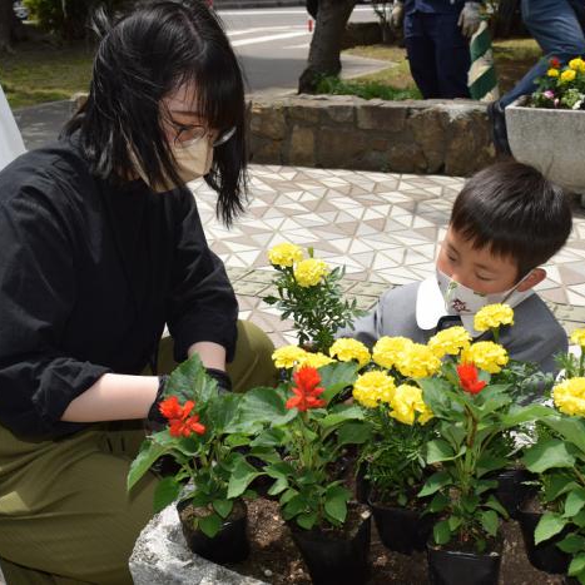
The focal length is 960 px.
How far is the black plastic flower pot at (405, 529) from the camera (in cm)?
162.8
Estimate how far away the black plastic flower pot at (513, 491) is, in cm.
166.7
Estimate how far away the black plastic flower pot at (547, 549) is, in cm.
158.8
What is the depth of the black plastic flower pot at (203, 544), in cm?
159.8
